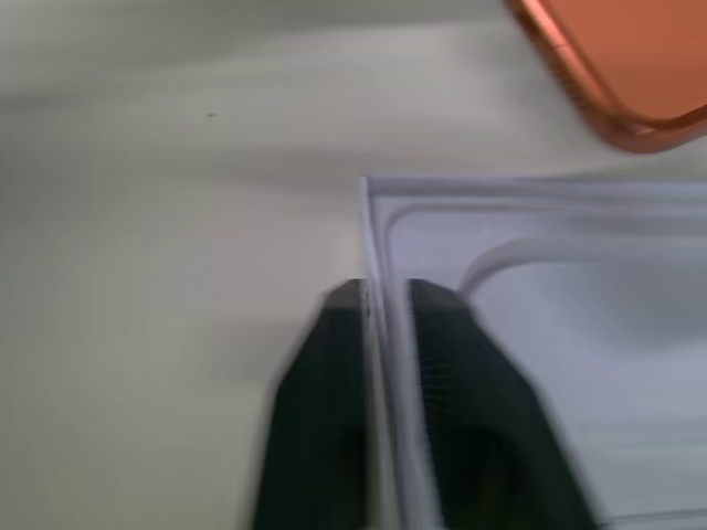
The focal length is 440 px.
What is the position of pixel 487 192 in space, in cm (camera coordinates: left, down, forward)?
(-3.9, -2.0, 12.2)

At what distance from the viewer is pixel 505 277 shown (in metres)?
0.112

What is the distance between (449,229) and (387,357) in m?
0.041

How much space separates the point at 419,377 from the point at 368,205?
0.062m

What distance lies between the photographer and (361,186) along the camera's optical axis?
0.432ft

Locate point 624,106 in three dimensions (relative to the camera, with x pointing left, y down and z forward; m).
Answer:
(-0.082, -0.047, 0.128)

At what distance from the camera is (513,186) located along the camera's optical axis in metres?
0.124

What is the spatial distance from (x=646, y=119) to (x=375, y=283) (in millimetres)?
95

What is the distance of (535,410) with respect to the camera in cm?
6.4

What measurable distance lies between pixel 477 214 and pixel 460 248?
0.012 meters

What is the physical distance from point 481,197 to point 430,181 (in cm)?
1.5

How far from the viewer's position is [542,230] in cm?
12.0

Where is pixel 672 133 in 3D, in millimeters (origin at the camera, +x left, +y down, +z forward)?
(-93, -38, 123)

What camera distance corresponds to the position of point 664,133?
12.2cm

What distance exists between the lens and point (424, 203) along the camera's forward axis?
0.390 feet

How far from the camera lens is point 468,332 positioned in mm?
72

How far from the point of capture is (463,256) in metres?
0.113
